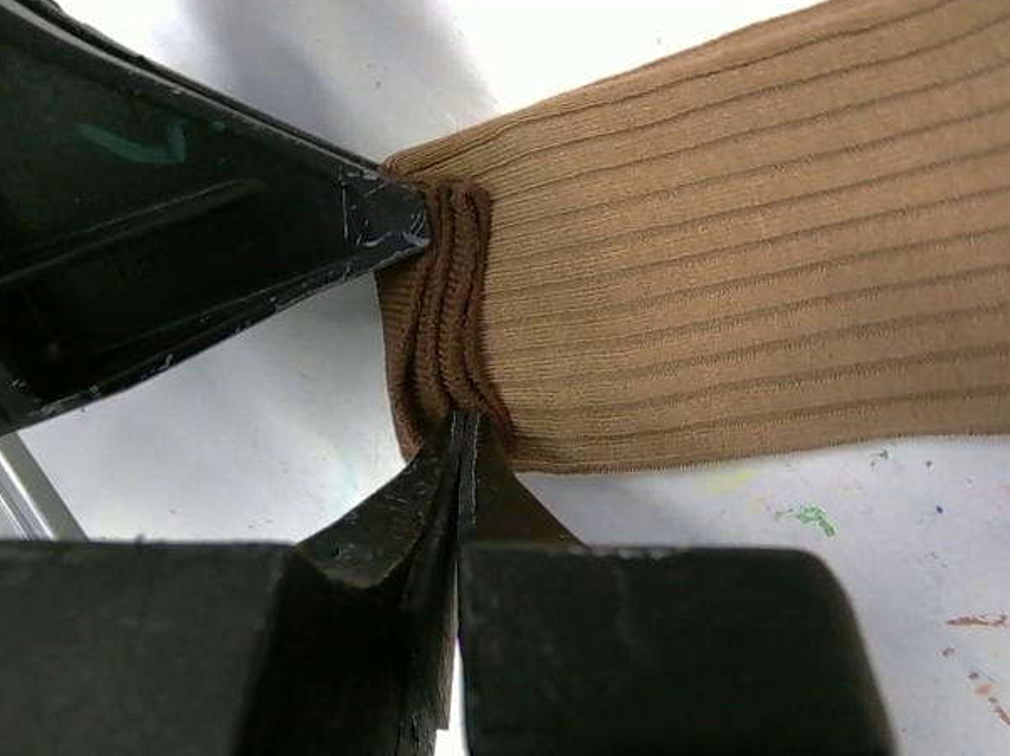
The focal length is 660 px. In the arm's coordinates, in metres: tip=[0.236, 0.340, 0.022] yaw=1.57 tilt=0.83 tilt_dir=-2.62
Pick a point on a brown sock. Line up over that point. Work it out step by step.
Brown sock: at (740, 251)
Going straight down, the gripper lands at: (487, 421)
Error right in the picture ~ 0.054 m
Error up in the picture ~ 0.041 m
Picture right, in the arm's axes = (cos(yaw), sin(yaw)) = (cos(1.57), sin(1.57)) = (0.001, 1.000)
Picture up, in the arm's axes = (-sin(yaw), cos(yaw)) = (-1.000, 0.001)
Move = error right * picture right + error up * picture up = 0.054 * (0.001, 1.000) + 0.041 * (-1.000, 0.001) = (-0.041, 0.054) m
Target = tip + move = (0.236, 0.340) + (-0.041, 0.054) = (0.195, 0.394) m
Length of the move = sqrt((-0.041)**2 + 0.054**2) = 0.068 m
Lined up already (within 0.02 m)? 0.068 >= 0.02, so no
